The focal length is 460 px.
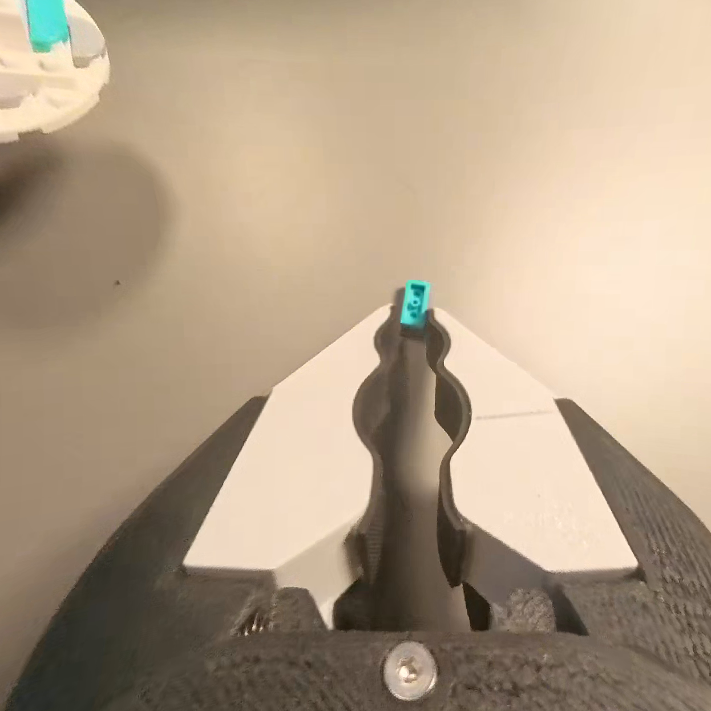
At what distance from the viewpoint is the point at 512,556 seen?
6.3 cm

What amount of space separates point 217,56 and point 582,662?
8.50 inches

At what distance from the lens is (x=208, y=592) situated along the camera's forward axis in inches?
2.57

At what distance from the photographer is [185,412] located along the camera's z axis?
0.147m

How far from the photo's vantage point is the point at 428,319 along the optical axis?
12.5cm

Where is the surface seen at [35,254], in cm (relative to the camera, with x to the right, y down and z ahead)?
(-10.1, -3.2, 16.2)

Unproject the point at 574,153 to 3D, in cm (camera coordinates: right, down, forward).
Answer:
(8.8, -8.0, 17.2)

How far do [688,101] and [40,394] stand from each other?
265mm

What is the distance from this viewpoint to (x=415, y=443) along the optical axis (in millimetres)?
143

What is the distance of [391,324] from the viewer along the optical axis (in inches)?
4.94

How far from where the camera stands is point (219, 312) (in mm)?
156

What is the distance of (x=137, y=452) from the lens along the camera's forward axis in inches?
5.69

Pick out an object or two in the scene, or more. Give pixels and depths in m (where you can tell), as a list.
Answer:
- desk [548, 136]: 0.174 m
- teal brick [415, 306]

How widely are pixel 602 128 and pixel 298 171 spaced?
124 millimetres

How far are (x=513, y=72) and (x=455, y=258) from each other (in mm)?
91
